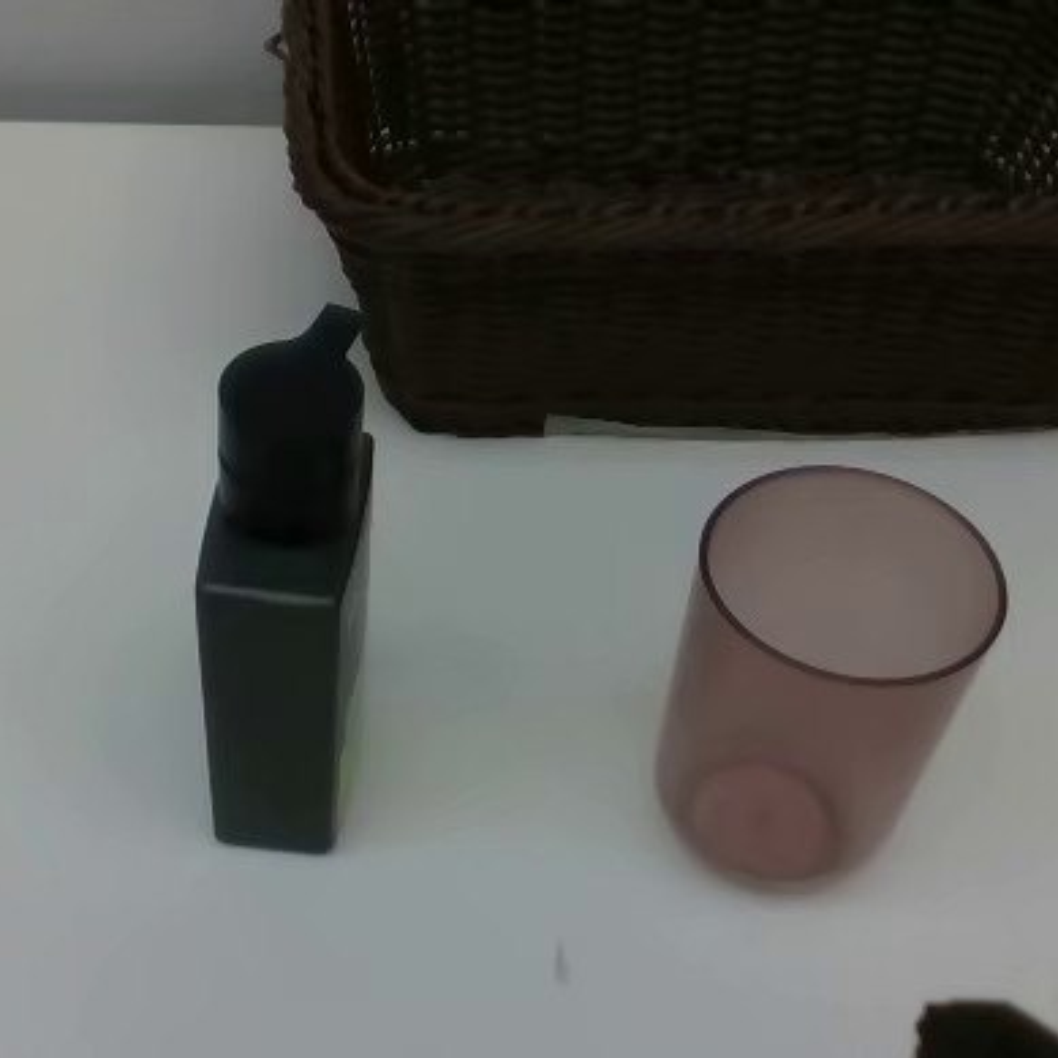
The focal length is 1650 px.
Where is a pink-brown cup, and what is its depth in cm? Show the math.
Pixel: (844, 618)
Edge pixels: (701, 856), (904, 483)
Apparent size = sqrt((904 - 701)**2 + (856 - 483)**2) = 425 px
True size ~ 10.8 cm
Distance = focal length * true size / apparent size = 1650 * 10.8 / 425 = 41.9 cm
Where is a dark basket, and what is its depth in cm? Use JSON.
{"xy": [795, 216], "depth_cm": 46.4}
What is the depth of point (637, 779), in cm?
46.1
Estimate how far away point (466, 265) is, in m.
0.480
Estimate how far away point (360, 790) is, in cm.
45.6
